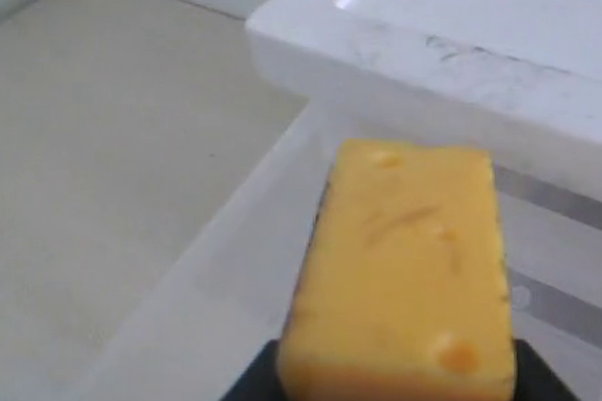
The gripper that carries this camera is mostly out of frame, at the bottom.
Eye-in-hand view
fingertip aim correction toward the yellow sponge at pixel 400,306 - right 0.0 cm and up 2.4 cm
